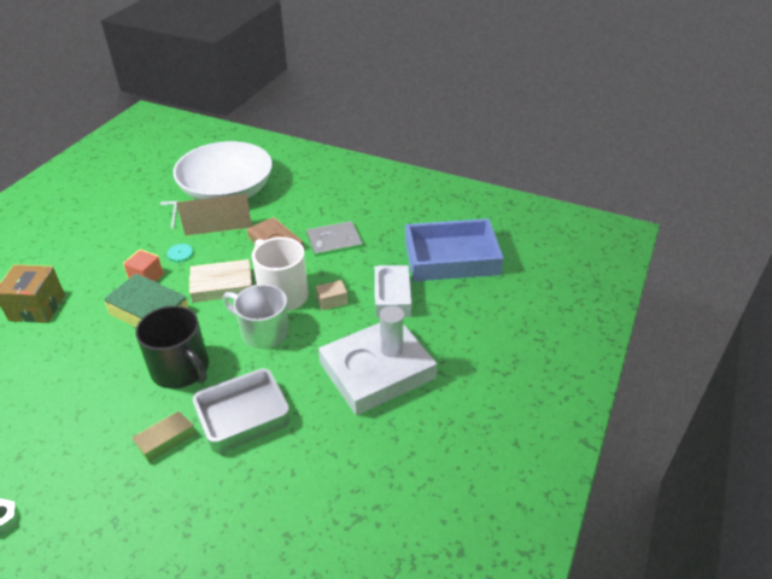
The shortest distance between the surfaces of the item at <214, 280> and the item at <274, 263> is 11 mm.
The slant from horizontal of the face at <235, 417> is 0°.
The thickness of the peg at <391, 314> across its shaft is 32 mm.
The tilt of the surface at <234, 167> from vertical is 52°.
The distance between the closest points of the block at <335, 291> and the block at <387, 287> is 44 mm.
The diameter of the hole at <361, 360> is 46 mm.
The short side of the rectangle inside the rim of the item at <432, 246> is 95 mm.
